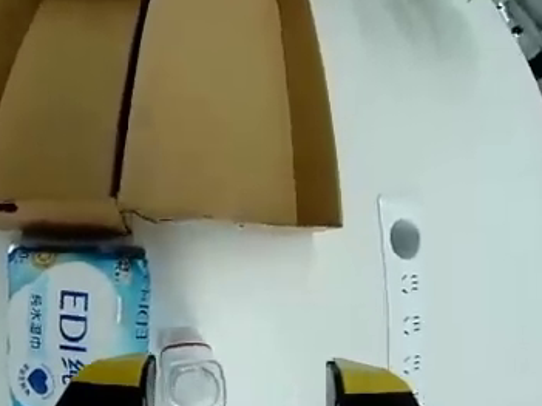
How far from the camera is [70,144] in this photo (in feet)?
0.773

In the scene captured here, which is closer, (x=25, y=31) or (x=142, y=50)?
(x=142, y=50)

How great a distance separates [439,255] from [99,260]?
33.0 centimetres

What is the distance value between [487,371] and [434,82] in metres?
0.401

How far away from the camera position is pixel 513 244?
1.258ft

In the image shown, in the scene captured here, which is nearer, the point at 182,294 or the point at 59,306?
the point at 59,306

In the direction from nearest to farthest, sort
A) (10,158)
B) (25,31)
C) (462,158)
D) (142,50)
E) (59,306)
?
(59,306) → (142,50) → (10,158) → (25,31) → (462,158)

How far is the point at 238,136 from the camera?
0.238m

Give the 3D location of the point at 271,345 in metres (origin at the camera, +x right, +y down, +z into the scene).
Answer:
(0.002, 0.116, 0.250)

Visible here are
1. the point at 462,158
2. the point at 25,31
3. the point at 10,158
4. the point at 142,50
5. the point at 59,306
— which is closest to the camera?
the point at 59,306

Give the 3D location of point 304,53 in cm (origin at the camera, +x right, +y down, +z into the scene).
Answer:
(3.5, -14.5, 29.3)

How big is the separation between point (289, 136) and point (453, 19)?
20.13 inches

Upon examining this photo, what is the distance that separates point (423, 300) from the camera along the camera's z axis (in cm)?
30.6

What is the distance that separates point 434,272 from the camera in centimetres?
32.0

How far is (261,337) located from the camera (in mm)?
249

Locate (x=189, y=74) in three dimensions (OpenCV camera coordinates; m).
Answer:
(-0.055, -0.090, 0.210)

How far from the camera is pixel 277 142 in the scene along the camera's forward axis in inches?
10.71

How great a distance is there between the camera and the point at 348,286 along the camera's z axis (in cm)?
28.4

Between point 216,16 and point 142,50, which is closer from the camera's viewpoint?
point 142,50

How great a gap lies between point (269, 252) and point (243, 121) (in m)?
0.109

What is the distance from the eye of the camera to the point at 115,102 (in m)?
0.257

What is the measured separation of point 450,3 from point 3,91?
775 millimetres

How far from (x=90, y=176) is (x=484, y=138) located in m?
0.511
